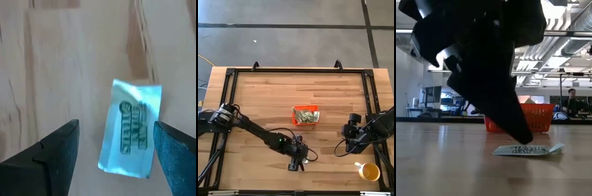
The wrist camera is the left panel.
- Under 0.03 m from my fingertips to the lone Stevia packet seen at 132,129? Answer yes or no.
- Yes.
